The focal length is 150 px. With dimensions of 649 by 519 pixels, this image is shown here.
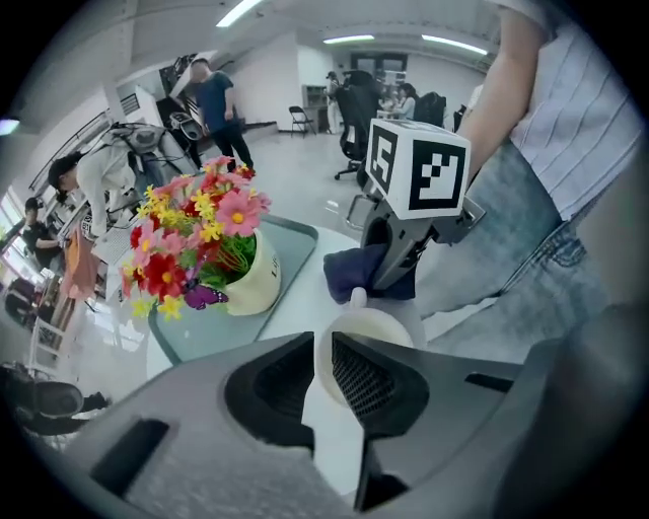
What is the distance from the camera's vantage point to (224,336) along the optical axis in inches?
7.59

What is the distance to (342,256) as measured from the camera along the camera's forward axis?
203 millimetres

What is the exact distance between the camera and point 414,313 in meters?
0.205

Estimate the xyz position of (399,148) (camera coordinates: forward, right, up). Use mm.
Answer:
(85, 51, 75)

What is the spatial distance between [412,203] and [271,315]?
0.219 metres

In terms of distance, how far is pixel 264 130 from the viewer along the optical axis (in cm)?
318.8

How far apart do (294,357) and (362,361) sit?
0.117 ft

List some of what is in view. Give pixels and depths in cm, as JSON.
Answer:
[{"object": "mug", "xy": [377, 331], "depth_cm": 12.3}]

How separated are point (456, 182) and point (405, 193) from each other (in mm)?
46

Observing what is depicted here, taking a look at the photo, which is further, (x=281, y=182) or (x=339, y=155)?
(x=339, y=155)

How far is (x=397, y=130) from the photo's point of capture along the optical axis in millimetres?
80

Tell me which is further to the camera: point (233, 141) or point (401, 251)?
point (233, 141)

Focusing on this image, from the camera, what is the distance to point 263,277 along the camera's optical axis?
0.607ft

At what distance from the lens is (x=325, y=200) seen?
60.08 inches

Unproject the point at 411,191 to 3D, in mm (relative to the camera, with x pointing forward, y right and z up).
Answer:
(96, 62, 48)

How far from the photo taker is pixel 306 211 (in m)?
1.438

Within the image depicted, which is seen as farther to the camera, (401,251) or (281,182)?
(281,182)

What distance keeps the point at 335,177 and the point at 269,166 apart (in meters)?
1.148
